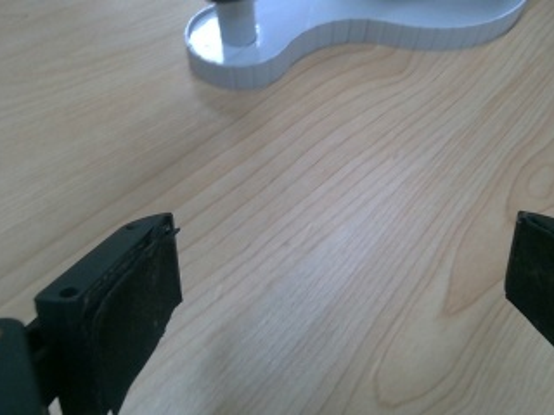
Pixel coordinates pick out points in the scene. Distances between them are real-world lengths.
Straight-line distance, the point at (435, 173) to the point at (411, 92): 5.5 cm.
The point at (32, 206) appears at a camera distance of 16.7 cm.
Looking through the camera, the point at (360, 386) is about 12.8 cm away.
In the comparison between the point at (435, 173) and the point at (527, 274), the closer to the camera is the point at (527, 274).
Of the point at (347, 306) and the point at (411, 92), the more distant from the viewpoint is the point at (411, 92).
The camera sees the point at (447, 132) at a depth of 18.8 cm.
